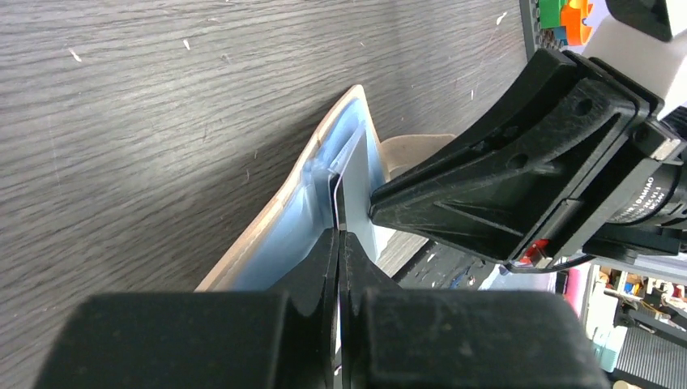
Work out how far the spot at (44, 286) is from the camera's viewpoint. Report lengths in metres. About 0.105 metres.
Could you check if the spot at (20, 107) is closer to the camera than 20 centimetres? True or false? true
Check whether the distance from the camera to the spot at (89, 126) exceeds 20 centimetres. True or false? false
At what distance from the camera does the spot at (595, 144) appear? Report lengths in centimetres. That's 14.3 centimetres.
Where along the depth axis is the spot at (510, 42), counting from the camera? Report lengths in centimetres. About 35.6 centimetres.
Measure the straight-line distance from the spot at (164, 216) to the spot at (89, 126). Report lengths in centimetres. Approximately 3.8 centimetres.
